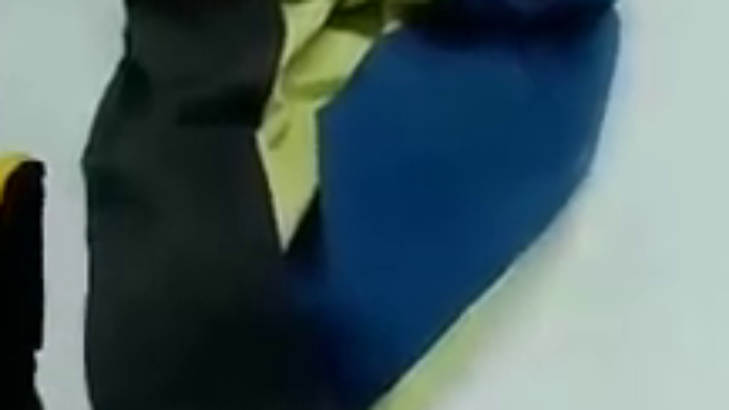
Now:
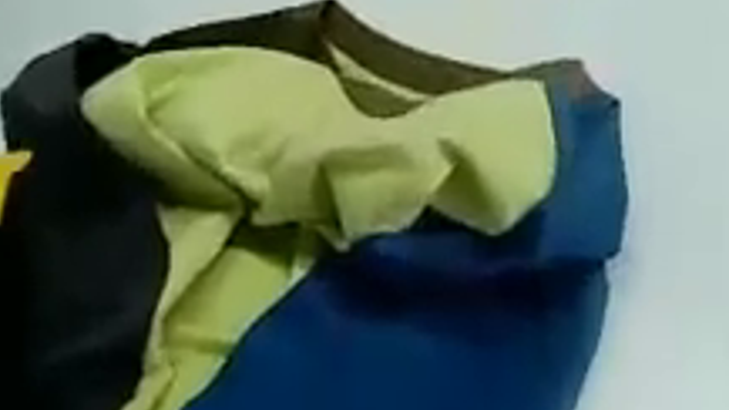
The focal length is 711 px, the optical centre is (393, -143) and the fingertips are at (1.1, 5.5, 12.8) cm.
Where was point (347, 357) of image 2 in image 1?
[437, 74]
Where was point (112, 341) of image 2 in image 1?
[244, 86]
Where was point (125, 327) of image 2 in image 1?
[256, 74]
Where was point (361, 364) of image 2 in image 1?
[447, 79]
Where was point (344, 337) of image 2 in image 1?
[432, 62]
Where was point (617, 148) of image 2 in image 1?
out of view
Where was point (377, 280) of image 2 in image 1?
[459, 14]
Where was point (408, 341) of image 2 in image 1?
[478, 63]
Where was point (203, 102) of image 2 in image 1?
out of view
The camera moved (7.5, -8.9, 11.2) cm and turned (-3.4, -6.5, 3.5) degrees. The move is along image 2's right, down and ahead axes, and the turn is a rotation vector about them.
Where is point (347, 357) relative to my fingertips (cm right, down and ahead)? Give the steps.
Same point in image 1: (437, 74)
Lens distortion: too large to triangulate
Depth by eye ≈ 18.6 cm
Right of the camera ≈ -1.5 cm
Down from the camera ≈ 16.0 cm
From the fingertips = (right, down, depth) - fingertips = (-1.5, 16.0, 18.6) - (1.1, 5.5, 12.8) = (-2.6, 10.5, 5.8) cm
Between the fingers? no
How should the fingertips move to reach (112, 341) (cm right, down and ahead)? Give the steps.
Same point in image 1: (244, 86)
Lens distortion: too large to triangulate
Depth by eye ≈ 19.8 cm
Right of the camera ≈ -10.1 cm
Down from the camera ≈ 17.4 cm
From the fingertips = (right, down, depth) - fingertips = (-10.1, 17.4, 19.8) - (1.1, 5.5, 12.8) = (-11.2, 11.9, 7.0) cm
Between the fingers? no
